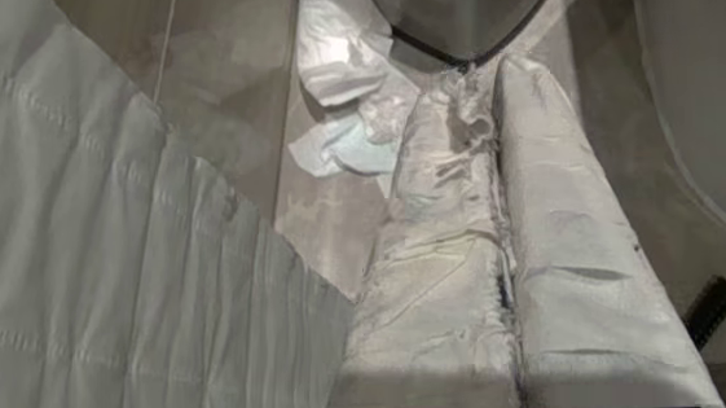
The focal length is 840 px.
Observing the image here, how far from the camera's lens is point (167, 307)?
27.9 centimetres

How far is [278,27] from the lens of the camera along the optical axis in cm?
76.9

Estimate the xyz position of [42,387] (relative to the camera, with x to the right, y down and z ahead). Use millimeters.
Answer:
(-75, 43, 206)

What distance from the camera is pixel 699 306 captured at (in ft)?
2.309

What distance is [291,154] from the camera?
0.788 metres

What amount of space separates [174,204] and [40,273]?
8.2 cm

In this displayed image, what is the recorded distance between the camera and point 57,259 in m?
0.212

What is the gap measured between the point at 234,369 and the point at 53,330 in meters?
0.144

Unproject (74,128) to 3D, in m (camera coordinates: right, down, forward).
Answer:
(-0.072, -0.019, 0.216)

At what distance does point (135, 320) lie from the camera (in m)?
0.258

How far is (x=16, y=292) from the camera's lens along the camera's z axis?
19.5cm

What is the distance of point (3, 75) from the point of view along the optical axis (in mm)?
186

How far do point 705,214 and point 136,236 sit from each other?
603mm

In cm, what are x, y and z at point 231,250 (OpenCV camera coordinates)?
(-5.2, 1.8, 34.1)

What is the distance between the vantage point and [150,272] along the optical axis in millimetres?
267
